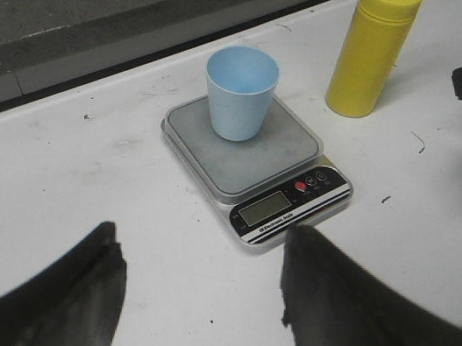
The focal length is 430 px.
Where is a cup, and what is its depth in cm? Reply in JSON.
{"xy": [241, 74], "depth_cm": 46.9}
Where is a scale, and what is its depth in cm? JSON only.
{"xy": [269, 182], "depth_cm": 45.1}
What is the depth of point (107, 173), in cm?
49.3
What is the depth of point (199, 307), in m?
0.40
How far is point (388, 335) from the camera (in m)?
0.07
